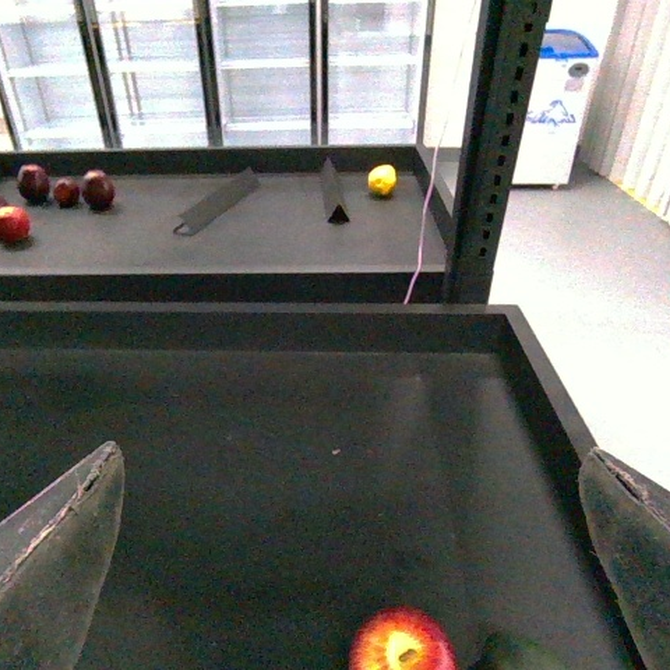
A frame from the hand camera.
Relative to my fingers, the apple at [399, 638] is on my right.
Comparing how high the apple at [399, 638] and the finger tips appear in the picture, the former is lower.
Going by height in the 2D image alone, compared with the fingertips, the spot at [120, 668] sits lower.
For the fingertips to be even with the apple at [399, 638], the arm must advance 0.167m.
